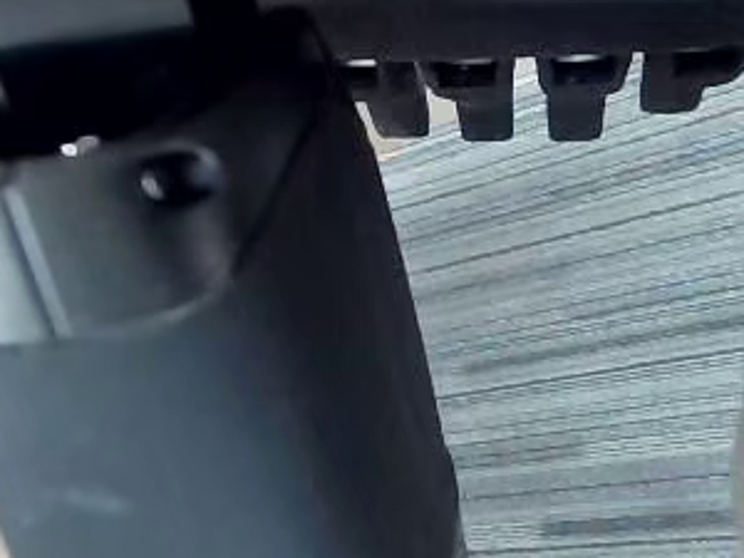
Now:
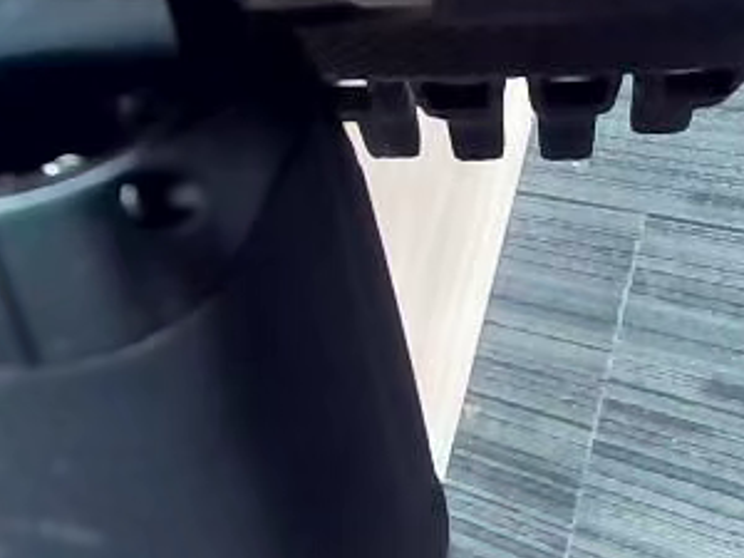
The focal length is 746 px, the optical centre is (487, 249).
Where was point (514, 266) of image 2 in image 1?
hidden
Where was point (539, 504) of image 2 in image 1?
out of view
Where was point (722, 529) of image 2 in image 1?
out of view
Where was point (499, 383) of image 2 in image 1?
out of view
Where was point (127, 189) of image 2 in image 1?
on the gripper
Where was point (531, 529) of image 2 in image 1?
out of view
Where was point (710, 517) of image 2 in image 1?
out of view
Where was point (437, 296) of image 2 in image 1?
hidden
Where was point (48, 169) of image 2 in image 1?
on the gripper
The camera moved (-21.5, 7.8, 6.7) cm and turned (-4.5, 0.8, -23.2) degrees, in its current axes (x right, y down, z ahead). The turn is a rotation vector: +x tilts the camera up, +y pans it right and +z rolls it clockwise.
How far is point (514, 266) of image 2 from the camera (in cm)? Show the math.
Same point in image 1: hidden, so can't triangulate
Depth by eye ≈ 63.3 cm
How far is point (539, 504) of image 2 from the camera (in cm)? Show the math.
Same point in image 1: out of view, so can't triangulate
Depth by eye ≈ 60.4 cm
